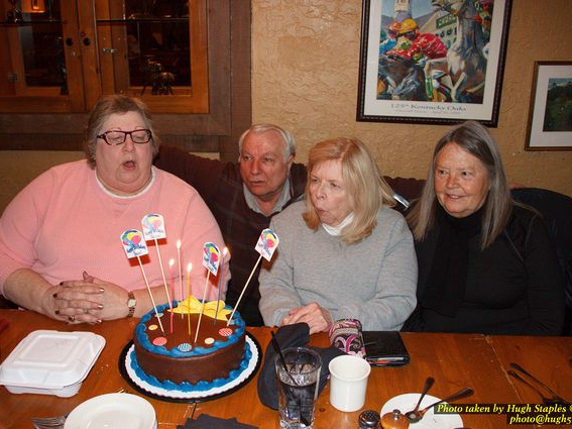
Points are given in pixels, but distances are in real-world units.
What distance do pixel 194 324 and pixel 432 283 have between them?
3.59 ft

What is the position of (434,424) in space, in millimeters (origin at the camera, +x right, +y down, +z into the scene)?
(377, 533, 1241)

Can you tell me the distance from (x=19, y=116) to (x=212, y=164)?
1380mm

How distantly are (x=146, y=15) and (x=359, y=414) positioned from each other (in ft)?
8.52

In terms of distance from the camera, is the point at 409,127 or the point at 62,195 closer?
the point at 62,195

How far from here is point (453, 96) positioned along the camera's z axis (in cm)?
282

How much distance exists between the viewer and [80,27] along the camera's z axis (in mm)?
2921

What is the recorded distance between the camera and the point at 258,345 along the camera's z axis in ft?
5.05

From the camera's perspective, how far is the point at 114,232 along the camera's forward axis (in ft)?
6.55

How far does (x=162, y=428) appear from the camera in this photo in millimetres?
1208

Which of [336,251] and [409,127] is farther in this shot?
[409,127]

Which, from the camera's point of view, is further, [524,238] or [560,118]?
[560,118]

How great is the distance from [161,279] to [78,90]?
1.64 meters

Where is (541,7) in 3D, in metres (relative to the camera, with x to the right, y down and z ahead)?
(1.40, -1.14, 2.69)

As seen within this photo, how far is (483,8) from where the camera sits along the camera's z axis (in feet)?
8.82

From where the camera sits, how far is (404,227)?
6.69ft

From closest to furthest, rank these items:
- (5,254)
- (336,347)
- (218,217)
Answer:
(336,347)
(5,254)
(218,217)

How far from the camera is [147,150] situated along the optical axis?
2077 millimetres

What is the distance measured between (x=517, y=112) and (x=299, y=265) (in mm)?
1730

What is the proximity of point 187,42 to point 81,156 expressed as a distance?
3.31ft

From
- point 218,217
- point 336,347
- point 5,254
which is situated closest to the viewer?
point 336,347

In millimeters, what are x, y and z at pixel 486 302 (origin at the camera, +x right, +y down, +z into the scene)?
(845, 369, 2057)

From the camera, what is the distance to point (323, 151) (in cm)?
200
